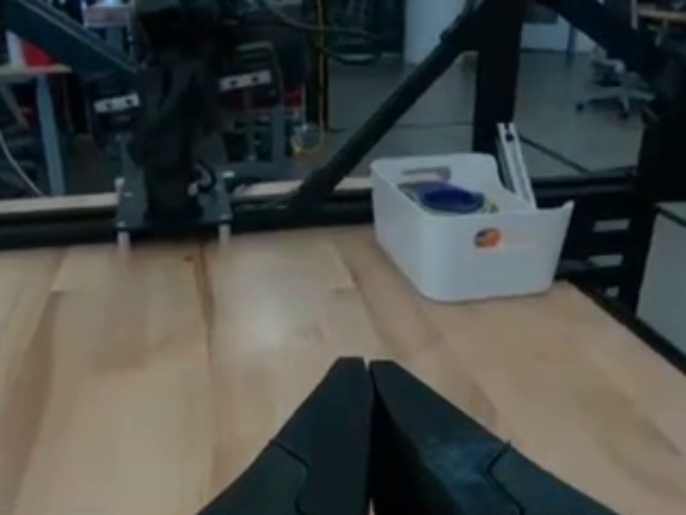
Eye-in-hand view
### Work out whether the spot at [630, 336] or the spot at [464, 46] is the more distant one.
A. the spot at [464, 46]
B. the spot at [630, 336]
A.

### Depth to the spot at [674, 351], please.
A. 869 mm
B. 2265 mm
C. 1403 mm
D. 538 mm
D.

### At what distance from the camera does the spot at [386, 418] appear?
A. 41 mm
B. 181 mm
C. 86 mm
C.

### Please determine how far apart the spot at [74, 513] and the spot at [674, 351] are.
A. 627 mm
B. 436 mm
B.

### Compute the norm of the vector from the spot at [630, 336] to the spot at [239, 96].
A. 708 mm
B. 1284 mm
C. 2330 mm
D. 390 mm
D.

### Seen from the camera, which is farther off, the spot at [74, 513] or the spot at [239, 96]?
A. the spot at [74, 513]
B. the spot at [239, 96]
B.

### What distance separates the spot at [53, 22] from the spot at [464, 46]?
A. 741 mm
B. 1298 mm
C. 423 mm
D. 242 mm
C.

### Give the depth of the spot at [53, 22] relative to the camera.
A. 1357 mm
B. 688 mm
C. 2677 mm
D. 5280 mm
B.

